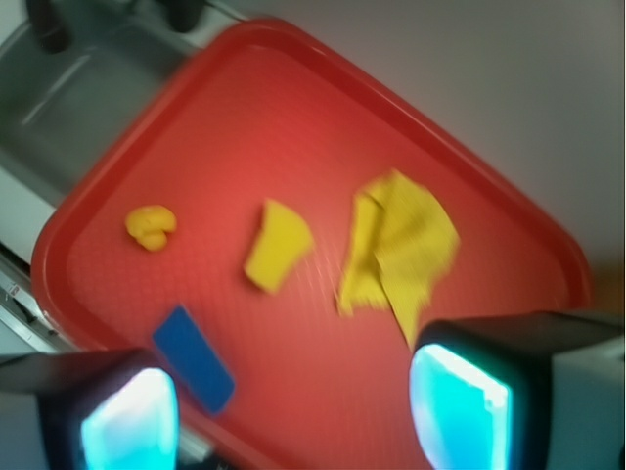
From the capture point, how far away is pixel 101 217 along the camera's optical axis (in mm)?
231

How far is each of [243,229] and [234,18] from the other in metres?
0.184

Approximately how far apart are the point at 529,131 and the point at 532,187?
54 millimetres

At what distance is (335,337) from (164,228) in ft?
0.481

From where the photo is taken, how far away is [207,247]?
0.239 m

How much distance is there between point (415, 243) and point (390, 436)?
149mm

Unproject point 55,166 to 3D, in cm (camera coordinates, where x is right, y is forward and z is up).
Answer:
(-18.4, 23.3, 5.5)

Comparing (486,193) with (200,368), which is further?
(486,193)

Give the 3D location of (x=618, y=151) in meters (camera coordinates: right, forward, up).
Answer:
(0.243, 0.216, 0.067)

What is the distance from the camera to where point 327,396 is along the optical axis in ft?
0.777

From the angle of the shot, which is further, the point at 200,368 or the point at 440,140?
the point at 440,140

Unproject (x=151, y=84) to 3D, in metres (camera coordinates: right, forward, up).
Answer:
(-0.117, 0.251, 0.124)

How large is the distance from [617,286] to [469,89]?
0.221 meters

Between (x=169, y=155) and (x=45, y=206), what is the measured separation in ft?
0.328

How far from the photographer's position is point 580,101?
0.209 metres

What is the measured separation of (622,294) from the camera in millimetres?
249

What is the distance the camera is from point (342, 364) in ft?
0.793

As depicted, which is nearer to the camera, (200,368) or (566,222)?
(200,368)

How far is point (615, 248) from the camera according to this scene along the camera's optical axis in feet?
0.864

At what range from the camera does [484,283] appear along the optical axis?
26.9cm

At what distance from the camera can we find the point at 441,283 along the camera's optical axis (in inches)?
10.35
